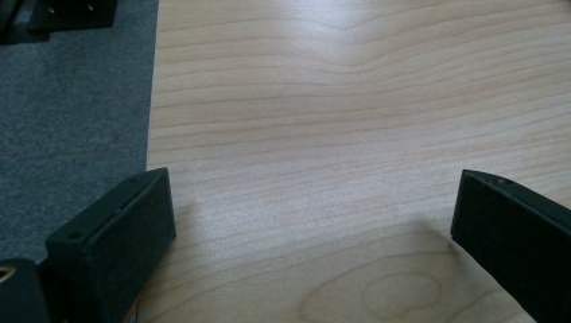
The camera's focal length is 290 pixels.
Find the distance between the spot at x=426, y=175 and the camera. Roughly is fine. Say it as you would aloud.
One hundred eight millimetres

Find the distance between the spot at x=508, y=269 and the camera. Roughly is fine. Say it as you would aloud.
Sixty-nine millimetres

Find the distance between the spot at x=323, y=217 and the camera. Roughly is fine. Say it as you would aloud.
One hundred millimetres

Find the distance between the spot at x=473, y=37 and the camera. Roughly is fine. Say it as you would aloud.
One hundred forty-six millimetres

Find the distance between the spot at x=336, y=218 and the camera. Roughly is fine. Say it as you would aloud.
One hundred millimetres

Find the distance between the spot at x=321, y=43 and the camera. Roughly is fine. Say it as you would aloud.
One hundred forty-one millimetres

